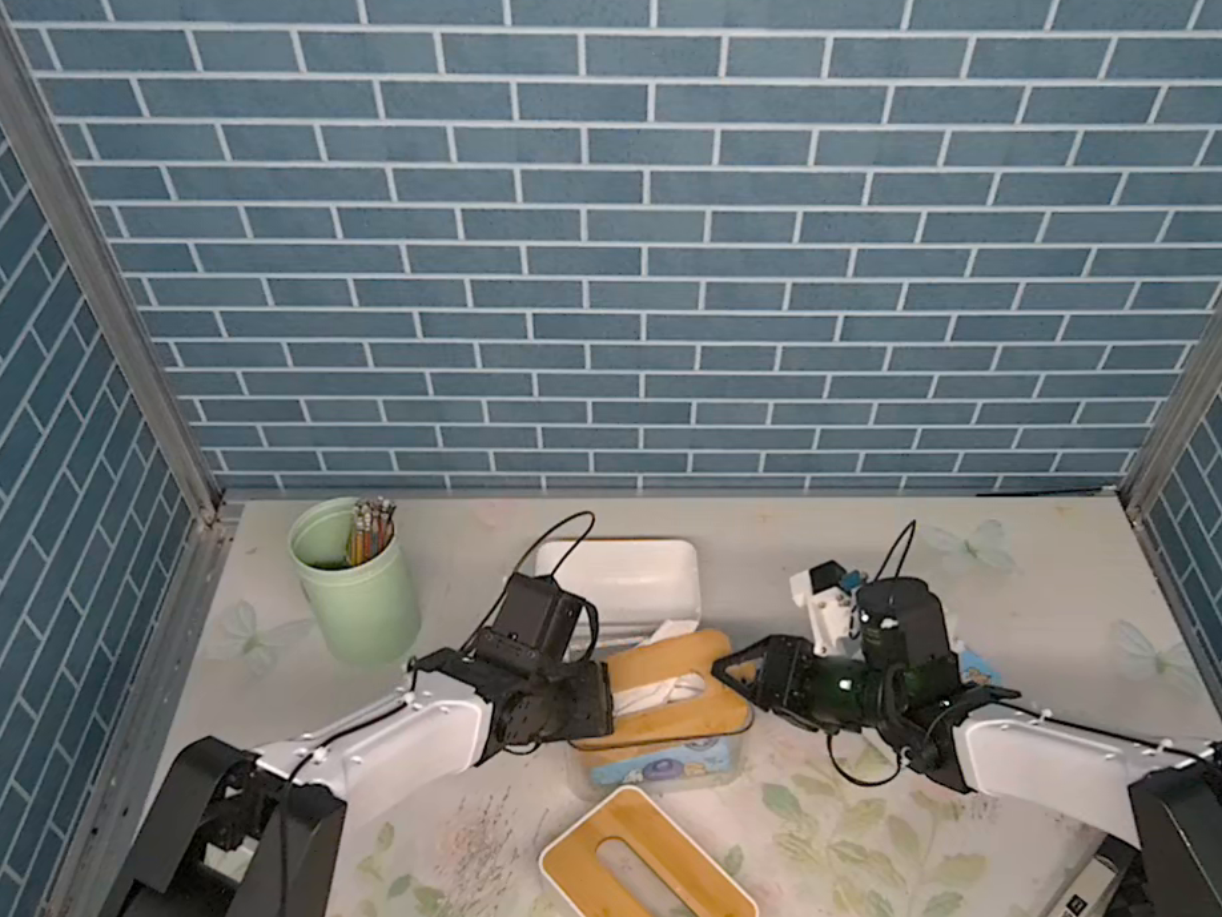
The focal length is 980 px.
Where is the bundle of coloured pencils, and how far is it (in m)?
(372, 521), 0.958 m
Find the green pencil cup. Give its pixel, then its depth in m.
(368, 611), 1.019 m
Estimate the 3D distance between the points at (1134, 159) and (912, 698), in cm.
59.2
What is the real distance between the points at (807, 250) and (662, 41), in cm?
25.4
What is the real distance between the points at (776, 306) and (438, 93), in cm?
40.2
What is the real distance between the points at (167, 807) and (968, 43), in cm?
86.4
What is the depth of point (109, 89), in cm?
88.1
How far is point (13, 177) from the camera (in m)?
0.90
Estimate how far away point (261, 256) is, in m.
1.01
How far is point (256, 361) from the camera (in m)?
1.12
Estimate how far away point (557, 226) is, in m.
0.99
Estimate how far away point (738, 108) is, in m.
0.90
